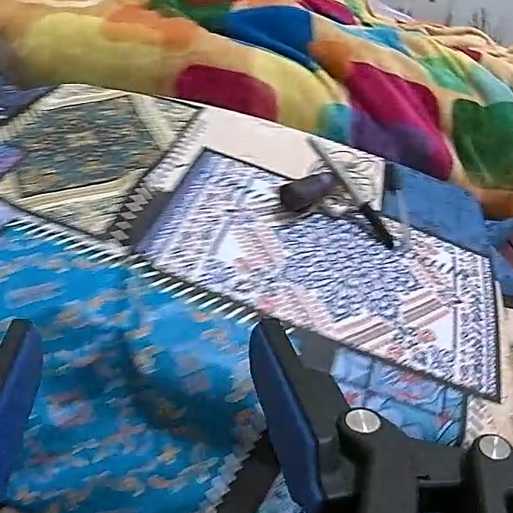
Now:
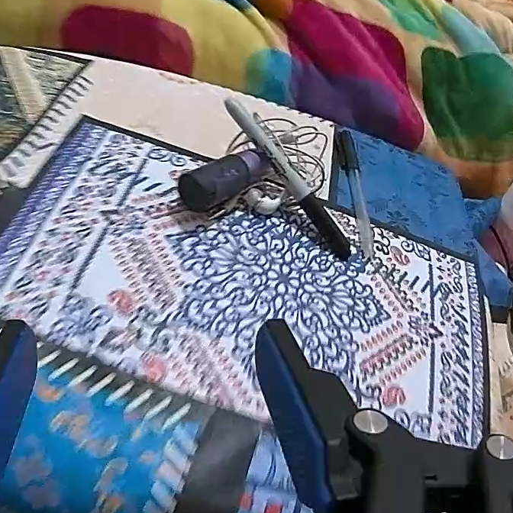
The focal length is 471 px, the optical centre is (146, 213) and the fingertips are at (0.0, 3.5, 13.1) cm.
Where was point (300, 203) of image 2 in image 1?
[360, 210]
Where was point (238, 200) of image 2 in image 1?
[317, 206]
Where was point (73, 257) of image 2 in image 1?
[209, 237]
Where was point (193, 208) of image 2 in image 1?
[288, 209]
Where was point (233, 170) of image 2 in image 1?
[314, 185]
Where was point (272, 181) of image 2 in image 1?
[340, 194]
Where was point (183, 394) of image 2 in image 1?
[287, 321]
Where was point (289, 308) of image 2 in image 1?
[354, 275]
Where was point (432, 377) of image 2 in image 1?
[455, 328]
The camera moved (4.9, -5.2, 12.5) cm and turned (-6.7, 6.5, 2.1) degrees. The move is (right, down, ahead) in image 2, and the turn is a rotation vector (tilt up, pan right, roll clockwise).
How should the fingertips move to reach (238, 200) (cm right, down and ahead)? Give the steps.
In image 1: (317, 206)
Lens distortion: small
With the camera's turn undone = (317, 206) rotated by (6.7, -6.5, -2.1) degrees = (259, 147)
Shift in y = 147 − 200 = -53 px
Pixels from centre = 147 − 213 = -66 px
Depth = (focal length × move down − pixels from centre × move ahead) / shift = (471 × (-5.2) − (-66) × 12.5) / (-53) = (-2449.2 − (-825)) / (-53) = -1624.2 / (-53) = 30.6 cm
Right of the camera = (x − centre x) × depth / focal length = (238 − 146) × 30.6 / 471 = 6.0 cm
Down from the camera = (y − centre y) × depth / focal length = (200 − 213) × 30.6 / 471 = -0.8 cm
Offset = (right, down, depth) − fingertips = (6.0, -0.8, 30.6) − (0.0, 3.5, 13.1) = (6.0, -4.3, 17.5) cm
Would the fingertips close on that exact spot? no
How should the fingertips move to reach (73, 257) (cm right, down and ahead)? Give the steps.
In image 1: (209, 237)
Lens distortion: small
With the camera's turn undone = (209, 237) rotated by (6.7, -6.5, -2.1) degrees = (155, 181)
Shift in x = 155 − 73 = 82 px
Pixels from centre = 155 − 146 = 9 px
Depth = (focal length × move right − pixels from centre × move ahead) / shift = (471 × 4.9 − 9 × 12.5) / 82 = (2307.9 − 112.5) / 82 = 2195.4 / 82 = 26.8 cm
Right of the camera = (x − centre x) × depth / focal length = (73 − 146) × 26.8 / 471 = -4.2 cm
Down from the camera = (y − centre y) × depth / focal length = (257 − 213) × 26.8 / 471 = 2.5 cm
Offset = (right, down, depth) − fingertips = (-4.2, 2.5, 26.8) − (0.0, 3.5, 13.1) = (-4.2, -1.0, 13.7) cm
Would the fingertips close on that exact spot? no
